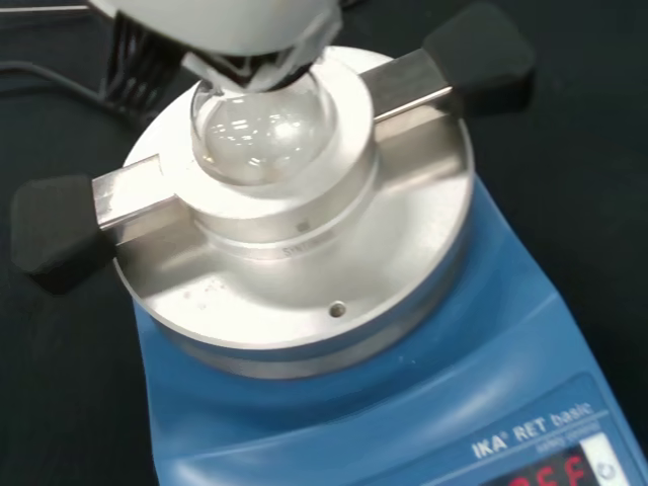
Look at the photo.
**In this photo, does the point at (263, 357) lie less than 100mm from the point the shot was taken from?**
nope

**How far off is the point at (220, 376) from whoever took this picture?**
The point at (220, 376) sits 237mm from the camera.

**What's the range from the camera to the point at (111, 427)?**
The range from the camera to the point at (111, 427) is 297mm.

